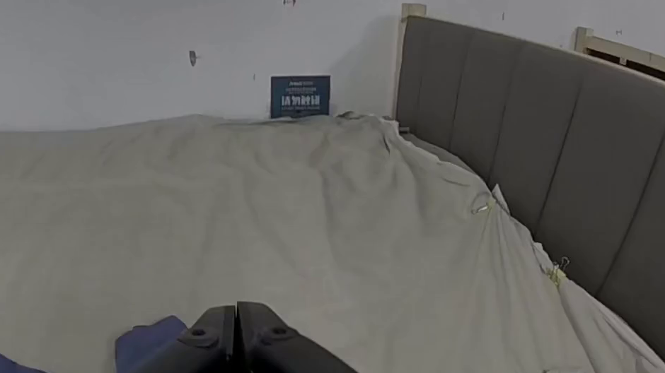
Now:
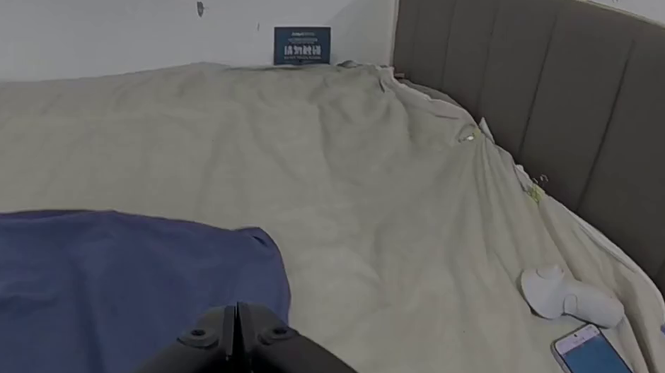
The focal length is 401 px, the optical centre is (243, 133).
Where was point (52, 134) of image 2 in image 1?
[34, 204]
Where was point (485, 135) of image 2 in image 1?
[500, 205]
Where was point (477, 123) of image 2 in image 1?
[490, 190]
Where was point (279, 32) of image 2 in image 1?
[276, 81]
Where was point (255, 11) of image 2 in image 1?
[250, 60]
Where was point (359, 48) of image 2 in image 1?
[359, 98]
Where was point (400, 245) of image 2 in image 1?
[412, 351]
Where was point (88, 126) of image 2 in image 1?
[72, 195]
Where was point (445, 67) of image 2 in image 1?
[454, 125]
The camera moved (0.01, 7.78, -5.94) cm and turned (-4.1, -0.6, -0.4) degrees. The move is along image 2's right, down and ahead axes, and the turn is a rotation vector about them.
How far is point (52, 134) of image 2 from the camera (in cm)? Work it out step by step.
Same point in image 1: (34, 204)
Lens distortion: too large to triangulate
Depth by eye: about 74.3 cm
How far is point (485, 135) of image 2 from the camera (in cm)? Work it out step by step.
Same point in image 1: (500, 205)
Lens distortion: too large to triangulate
Depth by eye: about 65.5 cm
